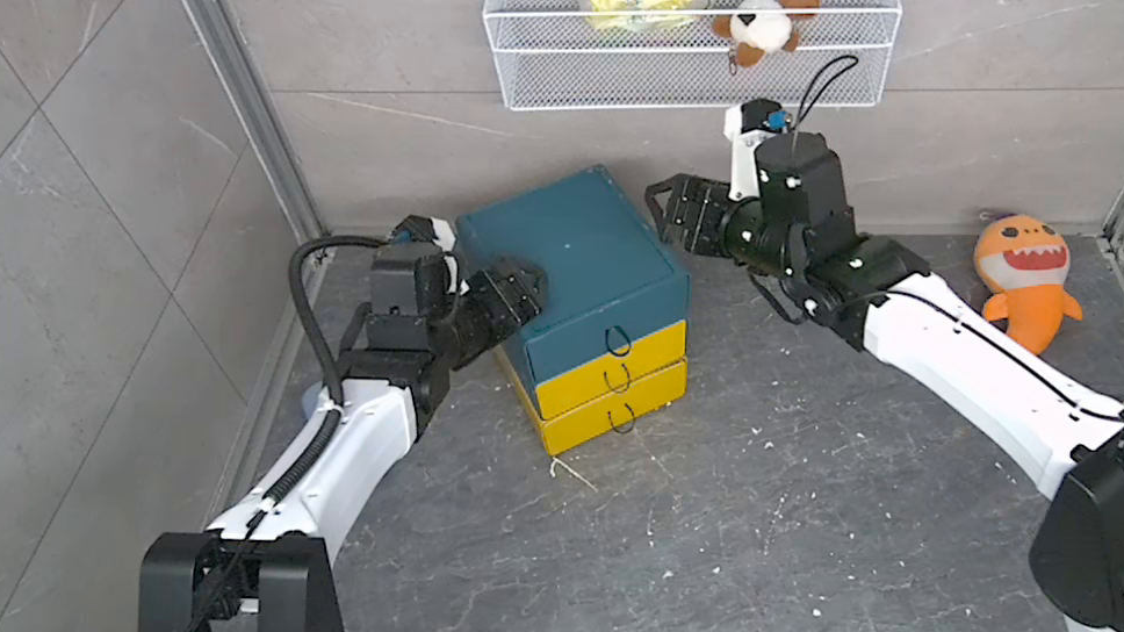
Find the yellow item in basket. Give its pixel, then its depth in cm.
(611, 4), 85.5 cm
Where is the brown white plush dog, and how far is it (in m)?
(758, 27), 0.873 m
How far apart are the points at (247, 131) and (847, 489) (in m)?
0.874
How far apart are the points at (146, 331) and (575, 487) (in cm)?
49.0
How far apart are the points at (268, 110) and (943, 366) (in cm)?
91.7
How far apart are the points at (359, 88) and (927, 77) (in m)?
0.723
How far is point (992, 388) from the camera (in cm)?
56.2
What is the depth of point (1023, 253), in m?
1.092
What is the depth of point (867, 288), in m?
0.633
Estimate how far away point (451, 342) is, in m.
0.741
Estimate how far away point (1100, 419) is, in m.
0.525
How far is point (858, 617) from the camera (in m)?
0.878
